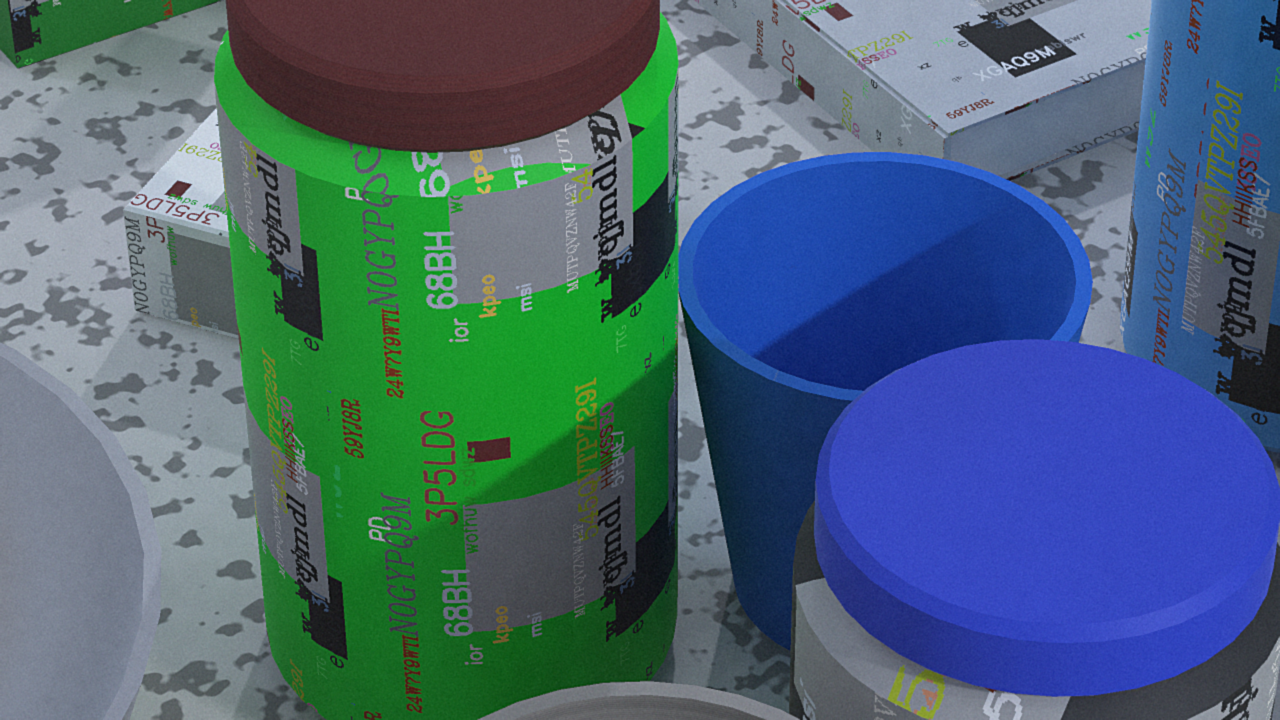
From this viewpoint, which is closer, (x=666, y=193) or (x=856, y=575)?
(x=856, y=575)

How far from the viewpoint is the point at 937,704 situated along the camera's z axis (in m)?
0.546

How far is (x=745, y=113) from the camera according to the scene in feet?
2.711

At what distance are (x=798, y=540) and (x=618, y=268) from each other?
5.8cm

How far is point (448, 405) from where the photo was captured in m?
0.603

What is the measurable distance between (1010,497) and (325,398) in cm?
12.4

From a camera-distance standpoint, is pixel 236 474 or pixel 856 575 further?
pixel 236 474

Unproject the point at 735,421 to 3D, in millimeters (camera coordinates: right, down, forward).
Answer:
(17, 11, 648)

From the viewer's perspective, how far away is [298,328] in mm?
604

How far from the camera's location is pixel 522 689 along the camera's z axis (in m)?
0.646

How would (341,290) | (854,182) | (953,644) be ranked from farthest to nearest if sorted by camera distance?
(854,182)
(341,290)
(953,644)

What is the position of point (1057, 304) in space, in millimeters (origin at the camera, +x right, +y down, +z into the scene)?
(78, -10, 665)

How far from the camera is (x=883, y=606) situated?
0.545 metres

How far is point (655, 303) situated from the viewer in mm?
618

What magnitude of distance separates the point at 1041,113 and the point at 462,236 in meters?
0.253

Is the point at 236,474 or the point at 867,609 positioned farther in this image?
the point at 236,474

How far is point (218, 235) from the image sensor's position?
74.4 cm

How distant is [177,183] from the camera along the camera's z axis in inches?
29.81

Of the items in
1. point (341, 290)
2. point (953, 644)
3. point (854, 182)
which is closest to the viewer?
point (953, 644)

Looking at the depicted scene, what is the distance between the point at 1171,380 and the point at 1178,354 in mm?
147

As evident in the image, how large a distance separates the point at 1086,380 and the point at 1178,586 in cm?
5.0

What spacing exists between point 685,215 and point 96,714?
22.5cm

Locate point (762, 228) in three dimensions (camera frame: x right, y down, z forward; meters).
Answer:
(0.023, -0.025, 0.680)
